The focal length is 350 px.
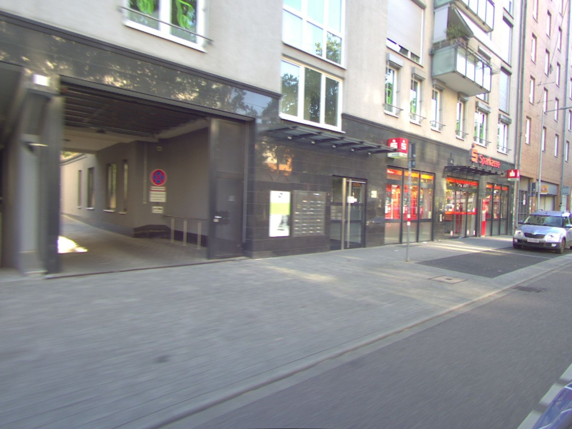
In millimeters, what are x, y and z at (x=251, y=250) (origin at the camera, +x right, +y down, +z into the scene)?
(-909, 921, 9384)

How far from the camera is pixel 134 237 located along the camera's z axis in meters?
13.0

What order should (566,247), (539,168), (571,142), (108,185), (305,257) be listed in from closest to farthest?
(305,257) → (566,247) → (108,185) → (539,168) → (571,142)

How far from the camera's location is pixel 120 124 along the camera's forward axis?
10945 millimetres

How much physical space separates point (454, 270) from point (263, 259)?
4.69 meters

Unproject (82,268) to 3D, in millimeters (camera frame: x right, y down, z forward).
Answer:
(-4057, 1041, 7150)

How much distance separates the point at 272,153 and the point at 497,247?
9.57m

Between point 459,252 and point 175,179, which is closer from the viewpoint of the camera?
point 459,252

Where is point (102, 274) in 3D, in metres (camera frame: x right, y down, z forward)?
(-3.43, 1.09, 6.71)

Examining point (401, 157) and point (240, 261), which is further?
point (401, 157)

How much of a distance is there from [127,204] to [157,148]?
242cm

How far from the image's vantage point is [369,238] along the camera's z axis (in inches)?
493

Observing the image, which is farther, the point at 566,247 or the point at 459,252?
the point at 566,247

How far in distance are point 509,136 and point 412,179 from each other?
1009 cm

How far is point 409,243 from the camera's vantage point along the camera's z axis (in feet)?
44.3

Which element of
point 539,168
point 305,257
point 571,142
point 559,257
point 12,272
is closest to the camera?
point 12,272

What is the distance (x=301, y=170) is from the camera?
10.2 metres

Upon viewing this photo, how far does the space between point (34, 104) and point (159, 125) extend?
4.39 meters

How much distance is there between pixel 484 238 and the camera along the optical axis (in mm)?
16581

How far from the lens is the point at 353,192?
13542 millimetres

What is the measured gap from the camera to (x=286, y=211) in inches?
394

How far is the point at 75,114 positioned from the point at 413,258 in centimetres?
1009

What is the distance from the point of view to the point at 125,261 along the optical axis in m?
8.08
